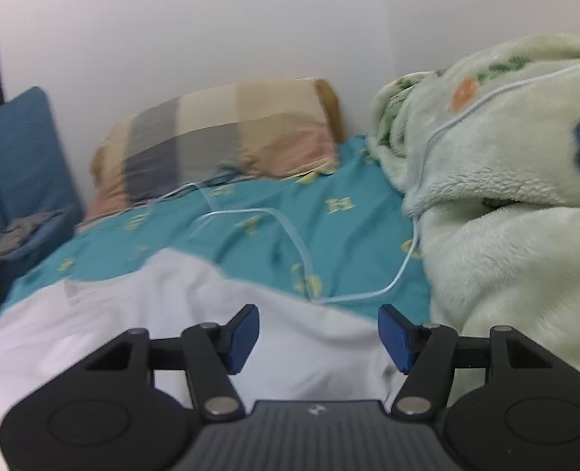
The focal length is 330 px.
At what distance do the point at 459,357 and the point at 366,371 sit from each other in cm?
16.6

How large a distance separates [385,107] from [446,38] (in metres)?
0.36

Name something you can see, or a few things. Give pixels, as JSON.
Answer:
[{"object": "green fleece blanket", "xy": [534, 207]}]

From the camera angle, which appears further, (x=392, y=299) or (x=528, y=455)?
(x=392, y=299)

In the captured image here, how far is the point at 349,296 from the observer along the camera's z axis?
0.33 metres

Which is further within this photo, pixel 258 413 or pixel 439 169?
pixel 439 169

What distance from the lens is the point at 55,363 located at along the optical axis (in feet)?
0.92

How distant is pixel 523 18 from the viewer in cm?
40.1

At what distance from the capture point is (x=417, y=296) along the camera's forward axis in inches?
11.74

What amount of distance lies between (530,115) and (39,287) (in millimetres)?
730

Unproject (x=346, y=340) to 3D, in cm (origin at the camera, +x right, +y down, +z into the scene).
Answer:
(4.4, 8.3, 24.6)

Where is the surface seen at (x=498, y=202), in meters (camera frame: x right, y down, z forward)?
(0.131, -0.021, 0.176)

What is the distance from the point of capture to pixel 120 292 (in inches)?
15.29

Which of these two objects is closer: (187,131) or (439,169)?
(439,169)

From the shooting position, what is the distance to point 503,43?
233 millimetres

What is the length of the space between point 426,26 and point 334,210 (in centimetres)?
69.7

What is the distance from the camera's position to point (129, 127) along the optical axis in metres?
0.88

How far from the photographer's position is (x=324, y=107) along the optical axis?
3.000 feet
